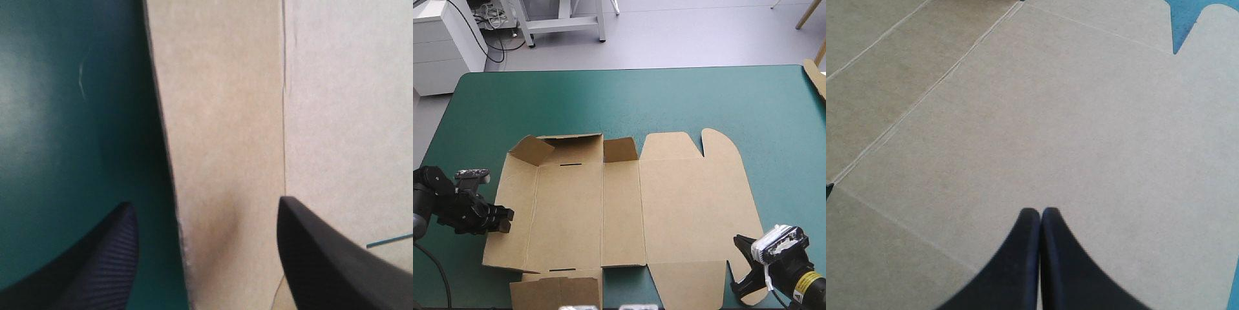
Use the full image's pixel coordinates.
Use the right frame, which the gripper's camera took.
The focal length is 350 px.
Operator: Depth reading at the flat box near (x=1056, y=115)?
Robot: Roughly 12.4 in.
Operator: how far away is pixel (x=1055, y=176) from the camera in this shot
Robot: Roughly 11.0 in.
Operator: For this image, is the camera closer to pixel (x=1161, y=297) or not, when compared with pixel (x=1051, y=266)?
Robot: No.
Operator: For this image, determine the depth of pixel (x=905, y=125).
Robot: Roughly 11.9 in.
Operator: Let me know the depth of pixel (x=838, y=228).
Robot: Roughly 9.9 in.
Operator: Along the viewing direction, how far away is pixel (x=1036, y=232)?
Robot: Roughly 3.9 in.
